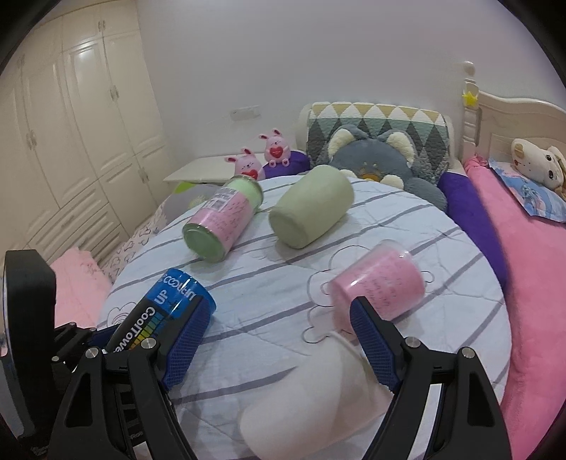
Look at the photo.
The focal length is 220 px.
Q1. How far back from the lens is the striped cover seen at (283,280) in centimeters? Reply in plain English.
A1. It's roughly 23.4 centimetres from the lens.

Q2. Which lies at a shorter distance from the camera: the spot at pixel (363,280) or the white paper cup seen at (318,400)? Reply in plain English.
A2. The white paper cup seen at (318,400), I think.

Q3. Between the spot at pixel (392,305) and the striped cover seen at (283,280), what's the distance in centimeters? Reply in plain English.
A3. Somewhere around 12.1 centimetres.

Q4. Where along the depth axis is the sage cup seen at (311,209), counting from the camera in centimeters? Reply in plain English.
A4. 24.2 centimetres or so.

